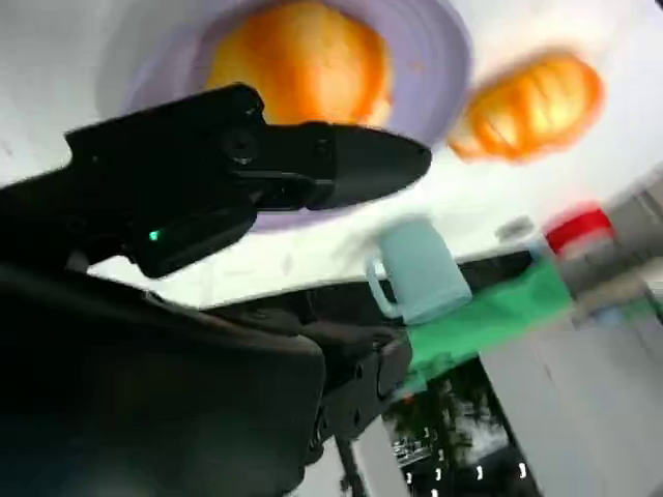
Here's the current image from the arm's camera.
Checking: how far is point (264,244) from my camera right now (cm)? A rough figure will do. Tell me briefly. Depth: 40 centimetres.
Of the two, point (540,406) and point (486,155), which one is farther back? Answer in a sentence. Point (540,406) is further.
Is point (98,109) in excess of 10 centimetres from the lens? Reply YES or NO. YES
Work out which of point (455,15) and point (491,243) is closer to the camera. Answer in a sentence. The closer one is point (455,15).
